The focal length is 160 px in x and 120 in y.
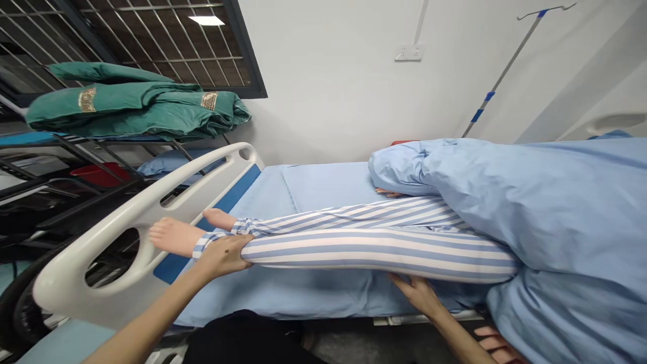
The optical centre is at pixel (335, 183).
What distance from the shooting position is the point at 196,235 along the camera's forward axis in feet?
1.222

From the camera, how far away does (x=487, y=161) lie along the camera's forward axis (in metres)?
0.403

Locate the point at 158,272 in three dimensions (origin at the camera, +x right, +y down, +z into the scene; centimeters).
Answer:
(-45.4, 30.3, 40.3)

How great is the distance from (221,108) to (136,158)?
1284mm

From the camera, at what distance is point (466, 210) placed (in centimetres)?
39.1

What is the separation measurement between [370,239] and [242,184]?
29.25 inches

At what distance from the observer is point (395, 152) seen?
25.82 inches

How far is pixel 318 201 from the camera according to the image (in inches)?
28.31

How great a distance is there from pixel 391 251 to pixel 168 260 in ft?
1.867

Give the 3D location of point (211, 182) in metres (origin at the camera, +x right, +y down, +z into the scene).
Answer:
(-0.470, -0.001, 0.596)

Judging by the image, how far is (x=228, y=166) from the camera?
2.306 ft

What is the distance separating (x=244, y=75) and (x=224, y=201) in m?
1.241

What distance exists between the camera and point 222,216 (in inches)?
19.74

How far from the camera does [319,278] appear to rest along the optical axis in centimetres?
43.4

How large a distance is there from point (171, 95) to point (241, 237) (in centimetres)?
110.2

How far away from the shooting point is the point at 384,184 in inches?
28.62

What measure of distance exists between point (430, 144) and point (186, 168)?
0.874m

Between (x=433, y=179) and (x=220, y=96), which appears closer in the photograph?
(x=433, y=179)

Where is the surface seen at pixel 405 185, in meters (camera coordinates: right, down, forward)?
(0.283, 0.013, 0.637)
